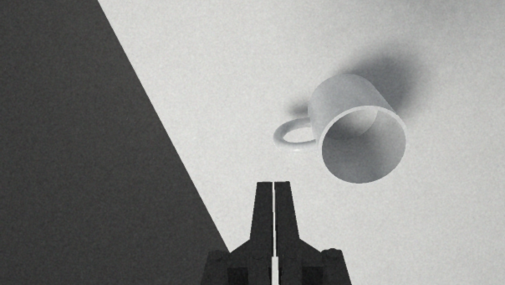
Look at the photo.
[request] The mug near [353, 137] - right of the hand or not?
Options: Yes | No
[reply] Yes
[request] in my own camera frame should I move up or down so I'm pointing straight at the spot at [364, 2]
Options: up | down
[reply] up
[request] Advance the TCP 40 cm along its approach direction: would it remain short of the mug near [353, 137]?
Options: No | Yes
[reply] No
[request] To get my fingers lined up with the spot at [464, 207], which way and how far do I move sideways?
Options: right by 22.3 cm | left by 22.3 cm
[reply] right by 22.3 cm
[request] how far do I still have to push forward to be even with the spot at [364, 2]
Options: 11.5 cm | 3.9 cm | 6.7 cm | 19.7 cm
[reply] 19.7 cm
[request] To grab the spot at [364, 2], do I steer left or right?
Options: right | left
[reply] right
